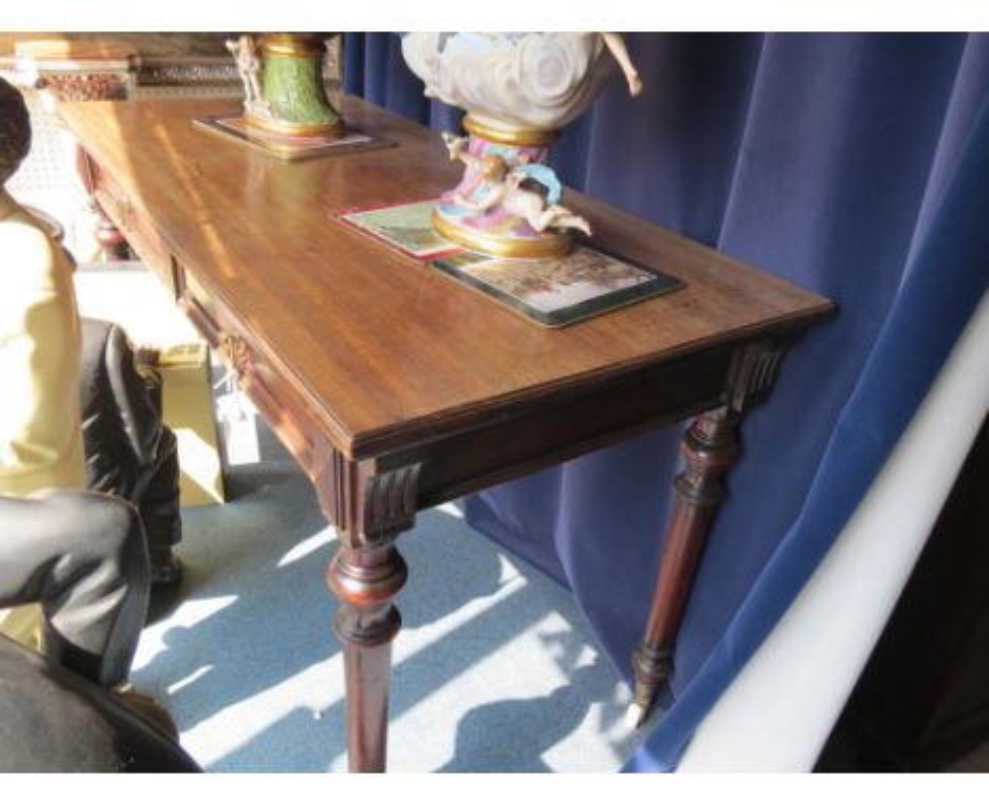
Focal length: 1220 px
**Could you estimate how far the porcelain figurine group located at column 514, row 129 is from the camera?
(A) 6.0 ft
(B) 12.0 ft**
(A) 6.0 ft

**distance from camera to the wooden serving table located at column 430, row 353?
(A) 5.3 ft
(B) 7.7 ft**
(A) 5.3 ft

**Give me the range from the camera to pixel column 909, row 527.
(A) 2.3 ft
(B) 5.7 ft
(C) 3.6 ft**
(B) 5.7 ft

**Where along the depth axis is pixel column 894, row 72, counting from the camera?
(A) 5.7 ft
(B) 8.9 ft
(C) 3.6 ft**
(A) 5.7 ft

**Is the separation between pixel column 478, row 252 and the camera under 9 ft?
(A) Yes
(B) No**
(A) Yes

**In the actual world, the porcelain figurine group located at column 514, row 129 is how far from the wooden serving table located at column 430, row 353?
(A) 1.4 ft
(B) 1.0 ft**
(A) 1.4 ft

**At what distance from the camera does pixel column 899, row 220 appear?
(A) 2.8 ft
(B) 5.8 ft**
(B) 5.8 ft

**Measure pixel column 909, row 527 to pixel column 478, row 252, straight line.
(A) 8.4 ft
(B) 4.5 ft
(C) 15.5 ft
(D) 2.5 ft**
(D) 2.5 ft

